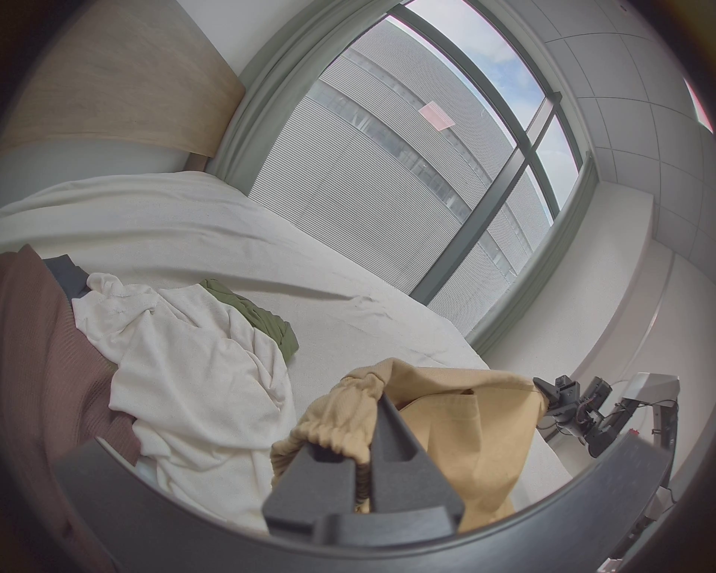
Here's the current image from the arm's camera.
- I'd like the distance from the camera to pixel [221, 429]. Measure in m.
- 0.101 m
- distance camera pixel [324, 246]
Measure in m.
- 0.977 m
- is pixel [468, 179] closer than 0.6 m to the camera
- no
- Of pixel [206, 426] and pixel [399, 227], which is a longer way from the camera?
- pixel [399, 227]
